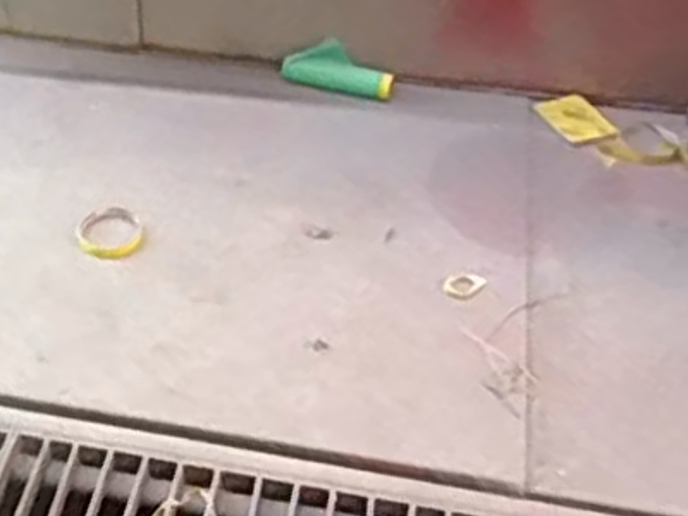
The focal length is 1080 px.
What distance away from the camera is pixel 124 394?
1.148 meters

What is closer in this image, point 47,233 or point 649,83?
point 47,233

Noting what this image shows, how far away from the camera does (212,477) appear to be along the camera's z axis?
3.616ft

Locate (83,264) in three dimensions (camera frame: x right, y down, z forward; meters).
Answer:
(-0.318, 0.007, 1.289)

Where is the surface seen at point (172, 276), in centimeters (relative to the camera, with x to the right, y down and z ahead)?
(-20.7, 2.2, 128.7)

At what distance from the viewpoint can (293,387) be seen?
3.855 feet

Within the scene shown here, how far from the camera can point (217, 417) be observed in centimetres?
114.1

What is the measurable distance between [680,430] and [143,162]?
2.373 feet

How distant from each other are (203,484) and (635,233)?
2.040 ft

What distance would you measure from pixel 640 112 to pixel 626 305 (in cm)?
37.7

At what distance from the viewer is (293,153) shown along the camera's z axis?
4.736ft

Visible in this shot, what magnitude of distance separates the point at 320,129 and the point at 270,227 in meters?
0.208

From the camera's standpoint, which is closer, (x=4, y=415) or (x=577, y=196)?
(x=4, y=415)

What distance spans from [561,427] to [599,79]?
0.593 m

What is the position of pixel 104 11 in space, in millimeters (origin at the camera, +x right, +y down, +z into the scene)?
(-366, -377, 1611)

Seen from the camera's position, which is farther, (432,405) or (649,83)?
(649,83)

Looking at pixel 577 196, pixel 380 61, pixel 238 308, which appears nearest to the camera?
pixel 238 308

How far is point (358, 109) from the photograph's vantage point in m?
1.534

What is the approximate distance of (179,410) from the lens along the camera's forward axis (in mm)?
1143

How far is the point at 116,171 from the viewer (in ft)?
4.636

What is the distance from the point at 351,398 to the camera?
3.856 ft

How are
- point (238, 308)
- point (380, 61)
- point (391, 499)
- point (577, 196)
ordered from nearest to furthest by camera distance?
point (391, 499)
point (238, 308)
point (577, 196)
point (380, 61)

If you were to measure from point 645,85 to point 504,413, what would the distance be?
1.996ft
